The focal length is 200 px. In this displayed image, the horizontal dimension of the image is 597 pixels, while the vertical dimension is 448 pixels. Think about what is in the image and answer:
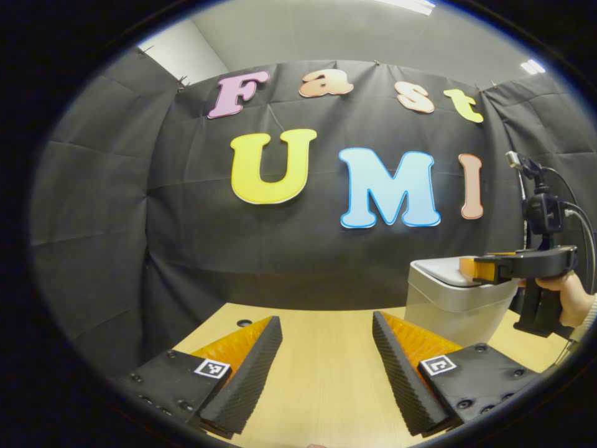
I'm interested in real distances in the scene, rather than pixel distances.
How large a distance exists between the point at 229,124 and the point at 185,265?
2.377 feet

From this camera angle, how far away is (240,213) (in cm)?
74.4

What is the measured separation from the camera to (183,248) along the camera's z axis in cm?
75.6

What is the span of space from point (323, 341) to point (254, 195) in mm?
627

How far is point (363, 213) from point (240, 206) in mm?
465

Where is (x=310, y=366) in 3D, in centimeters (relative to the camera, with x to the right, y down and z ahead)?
(1.5, 42.6, 39.7)

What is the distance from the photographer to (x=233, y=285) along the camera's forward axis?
75.1cm

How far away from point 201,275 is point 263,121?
0.787 meters

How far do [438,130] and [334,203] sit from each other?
657 mm

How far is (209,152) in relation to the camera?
2.472 feet

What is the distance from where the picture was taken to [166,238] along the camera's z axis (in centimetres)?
75.7

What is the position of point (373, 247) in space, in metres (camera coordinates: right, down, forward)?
(0.287, 0.102, 0.720)

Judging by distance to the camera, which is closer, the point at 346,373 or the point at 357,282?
the point at 346,373

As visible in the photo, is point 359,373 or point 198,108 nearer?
point 359,373

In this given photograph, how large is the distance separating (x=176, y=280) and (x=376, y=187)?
0.969 m

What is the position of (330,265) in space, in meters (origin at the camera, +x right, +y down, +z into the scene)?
(0.120, 0.180, 0.736)

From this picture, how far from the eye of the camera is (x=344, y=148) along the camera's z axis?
0.731 m

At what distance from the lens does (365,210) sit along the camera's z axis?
27.66 inches

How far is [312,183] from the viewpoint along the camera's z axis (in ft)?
2.408

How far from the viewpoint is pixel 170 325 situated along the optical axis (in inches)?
29.14
